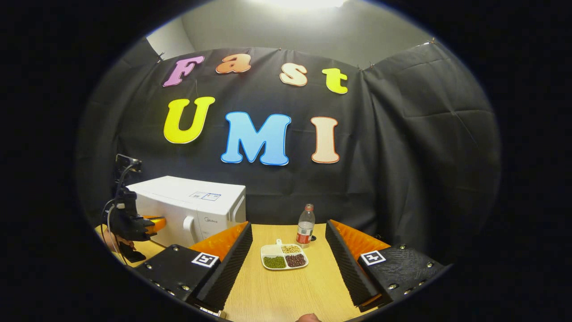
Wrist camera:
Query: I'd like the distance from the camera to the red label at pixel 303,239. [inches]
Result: 18.6 inches
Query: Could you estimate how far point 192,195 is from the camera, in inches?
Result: 14.7 inches
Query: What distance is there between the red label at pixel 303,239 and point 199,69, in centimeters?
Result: 124.5 centimeters
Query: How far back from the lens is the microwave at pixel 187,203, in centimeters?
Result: 29.9 centimeters
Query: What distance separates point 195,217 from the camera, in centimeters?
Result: 28.2 centimeters
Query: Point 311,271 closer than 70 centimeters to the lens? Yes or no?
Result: yes
